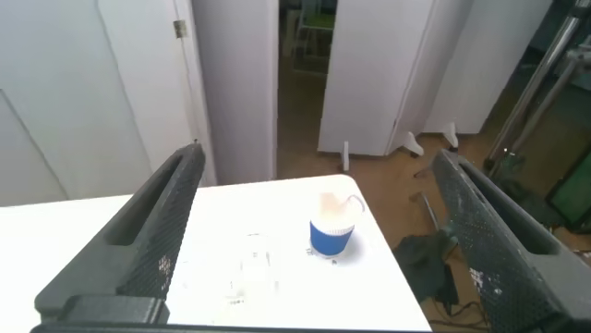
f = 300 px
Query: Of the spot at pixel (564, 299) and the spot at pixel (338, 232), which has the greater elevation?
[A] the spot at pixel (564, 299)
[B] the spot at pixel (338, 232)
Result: A
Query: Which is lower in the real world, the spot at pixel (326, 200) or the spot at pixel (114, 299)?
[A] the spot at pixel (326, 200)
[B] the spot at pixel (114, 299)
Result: A
